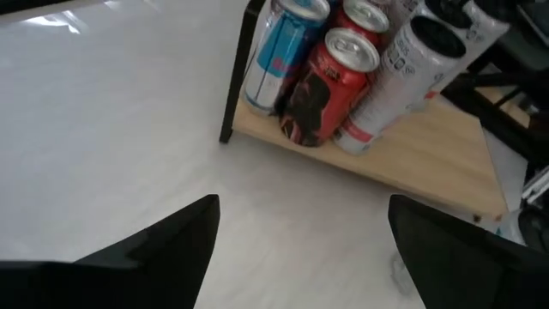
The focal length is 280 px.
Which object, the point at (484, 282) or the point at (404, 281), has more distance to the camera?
the point at (404, 281)
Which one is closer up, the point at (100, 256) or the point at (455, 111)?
the point at (100, 256)
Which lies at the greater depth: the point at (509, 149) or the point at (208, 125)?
the point at (509, 149)
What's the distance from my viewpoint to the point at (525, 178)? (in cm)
about 51.3 centimeters
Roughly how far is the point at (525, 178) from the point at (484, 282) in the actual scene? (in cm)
about 61.3 centimeters
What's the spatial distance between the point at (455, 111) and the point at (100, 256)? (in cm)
about 54.4 centimeters
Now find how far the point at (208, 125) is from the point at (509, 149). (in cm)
about 58.0 centimeters
